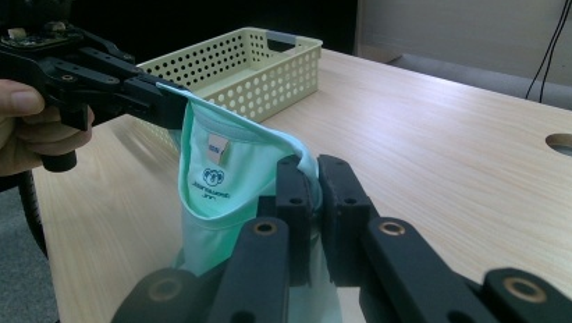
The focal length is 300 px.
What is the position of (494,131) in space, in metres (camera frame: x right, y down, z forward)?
(0.266, -0.038, 0.386)

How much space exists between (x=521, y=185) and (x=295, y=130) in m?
0.271

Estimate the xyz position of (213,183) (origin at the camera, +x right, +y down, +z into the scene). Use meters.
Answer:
(-0.039, 0.012, 0.163)

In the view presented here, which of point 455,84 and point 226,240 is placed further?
point 455,84

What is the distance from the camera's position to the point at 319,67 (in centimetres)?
61.4

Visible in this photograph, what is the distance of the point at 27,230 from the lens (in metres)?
1.235

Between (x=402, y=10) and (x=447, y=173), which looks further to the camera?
(x=402, y=10)

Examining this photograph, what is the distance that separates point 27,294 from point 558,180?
142.7 cm

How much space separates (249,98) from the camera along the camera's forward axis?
430mm

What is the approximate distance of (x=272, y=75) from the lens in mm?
440

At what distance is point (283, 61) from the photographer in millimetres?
443

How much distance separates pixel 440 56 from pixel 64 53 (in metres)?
1.685

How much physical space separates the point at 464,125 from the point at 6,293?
1445 mm

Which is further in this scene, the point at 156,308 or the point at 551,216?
the point at 551,216

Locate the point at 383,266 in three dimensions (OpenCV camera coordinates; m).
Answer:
(0.020, 0.021, 0.061)

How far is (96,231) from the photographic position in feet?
1.064

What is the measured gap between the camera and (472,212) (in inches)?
11.48

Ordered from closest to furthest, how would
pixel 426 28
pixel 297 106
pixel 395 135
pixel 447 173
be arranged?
pixel 447 173 < pixel 395 135 < pixel 297 106 < pixel 426 28

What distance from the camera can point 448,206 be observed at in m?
0.299

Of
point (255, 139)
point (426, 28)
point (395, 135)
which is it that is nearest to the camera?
point (255, 139)

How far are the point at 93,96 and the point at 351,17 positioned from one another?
1.453 meters

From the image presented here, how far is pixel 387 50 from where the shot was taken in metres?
1.772

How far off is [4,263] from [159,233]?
1272 mm
